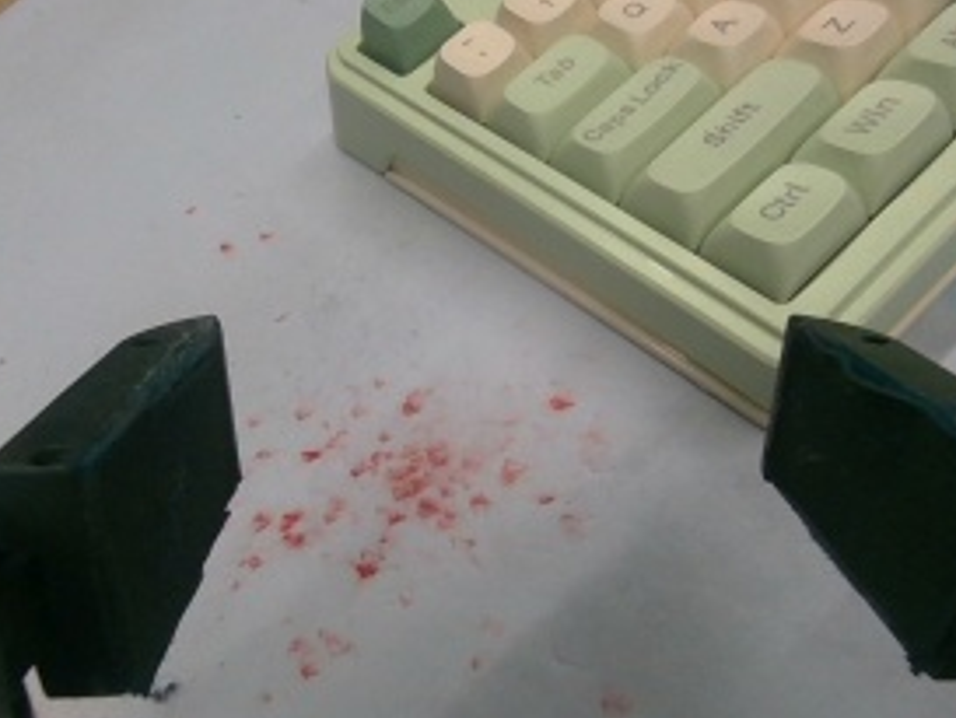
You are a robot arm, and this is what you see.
Query: Is the Ctrl key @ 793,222 too wide to fit between the fingers when they open to 0.06 metres?
Result: no
Query: What displacement of the Ctrl key @ 793,222, in camera-frame left/right, up/down and forward/back, would make it coincide with the keyboard @ 744,159?
Result: 0.005 metres to the left, 0.013 metres up, 0.009 metres forward
